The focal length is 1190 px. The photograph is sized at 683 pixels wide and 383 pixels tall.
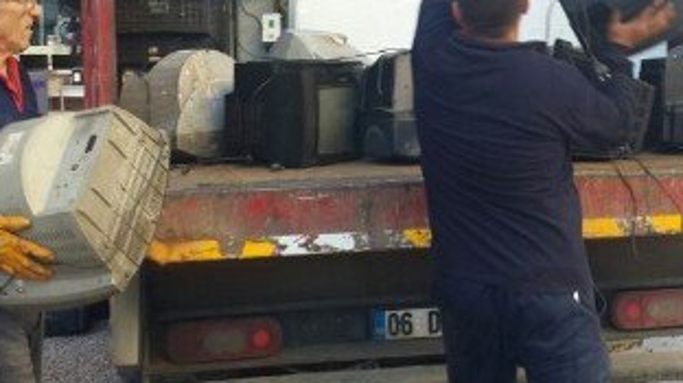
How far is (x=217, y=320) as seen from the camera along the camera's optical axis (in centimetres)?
383

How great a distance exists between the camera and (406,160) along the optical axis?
4.06 meters

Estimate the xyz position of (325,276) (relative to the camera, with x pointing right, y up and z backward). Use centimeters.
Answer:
(-5, -28, -393)

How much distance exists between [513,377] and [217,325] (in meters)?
1.00

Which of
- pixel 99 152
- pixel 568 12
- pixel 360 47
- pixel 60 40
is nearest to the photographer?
pixel 99 152

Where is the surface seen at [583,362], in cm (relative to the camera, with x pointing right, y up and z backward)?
(64, -45, -313)

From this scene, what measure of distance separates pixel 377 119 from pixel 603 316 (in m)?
1.02

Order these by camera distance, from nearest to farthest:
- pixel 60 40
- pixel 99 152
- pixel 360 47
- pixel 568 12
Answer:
pixel 99 152, pixel 568 12, pixel 360 47, pixel 60 40

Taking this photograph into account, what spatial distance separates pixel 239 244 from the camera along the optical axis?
11.6 feet

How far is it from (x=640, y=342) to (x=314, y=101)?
4.60ft

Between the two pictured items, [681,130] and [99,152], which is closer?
[99,152]

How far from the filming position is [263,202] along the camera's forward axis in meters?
3.54

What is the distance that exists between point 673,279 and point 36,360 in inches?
82.9

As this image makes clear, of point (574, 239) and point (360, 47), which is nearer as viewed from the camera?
point (574, 239)

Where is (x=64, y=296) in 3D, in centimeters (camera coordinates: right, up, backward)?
(-67, -25, -296)

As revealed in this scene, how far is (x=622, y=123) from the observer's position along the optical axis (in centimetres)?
316

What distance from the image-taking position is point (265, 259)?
3.80m

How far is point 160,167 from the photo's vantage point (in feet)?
10.9

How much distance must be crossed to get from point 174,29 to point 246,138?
1.73 m

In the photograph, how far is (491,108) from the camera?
3079mm

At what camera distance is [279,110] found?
13.4 ft

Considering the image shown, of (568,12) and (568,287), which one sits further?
(568,12)

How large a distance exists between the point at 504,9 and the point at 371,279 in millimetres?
1206
